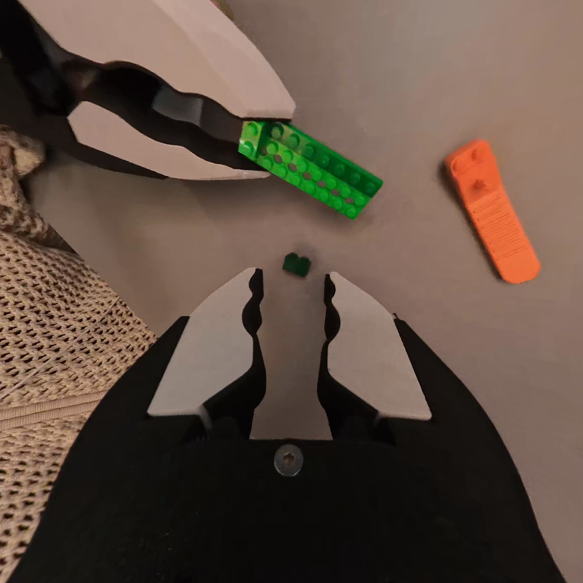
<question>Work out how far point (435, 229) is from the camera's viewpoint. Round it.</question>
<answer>13 centimeters</answer>
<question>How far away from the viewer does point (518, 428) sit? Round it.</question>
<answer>16 centimeters</answer>
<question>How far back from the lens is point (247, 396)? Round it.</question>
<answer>7 centimeters</answer>
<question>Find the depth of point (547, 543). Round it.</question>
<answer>18 centimeters</answer>
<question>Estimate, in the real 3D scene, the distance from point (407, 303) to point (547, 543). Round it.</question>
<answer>21 centimeters</answer>
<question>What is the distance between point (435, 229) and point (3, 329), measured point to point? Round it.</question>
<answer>34 centimeters</answer>
